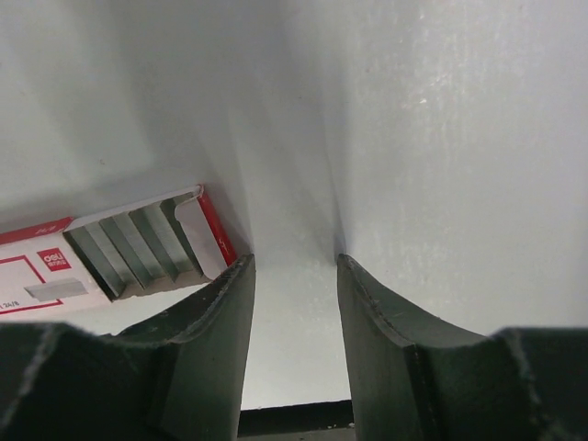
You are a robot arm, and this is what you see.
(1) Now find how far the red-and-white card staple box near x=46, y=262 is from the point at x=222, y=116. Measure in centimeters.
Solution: 9.9 centimeters
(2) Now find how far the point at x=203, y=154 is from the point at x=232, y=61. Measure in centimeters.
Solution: 3.4 centimeters
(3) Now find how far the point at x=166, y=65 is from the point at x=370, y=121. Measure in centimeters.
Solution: 6.7 centimeters
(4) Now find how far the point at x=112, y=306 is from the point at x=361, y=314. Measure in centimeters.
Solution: 13.6 centimeters
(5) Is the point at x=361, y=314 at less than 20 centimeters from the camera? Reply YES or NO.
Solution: YES
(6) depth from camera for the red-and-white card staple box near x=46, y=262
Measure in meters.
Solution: 0.148 meters
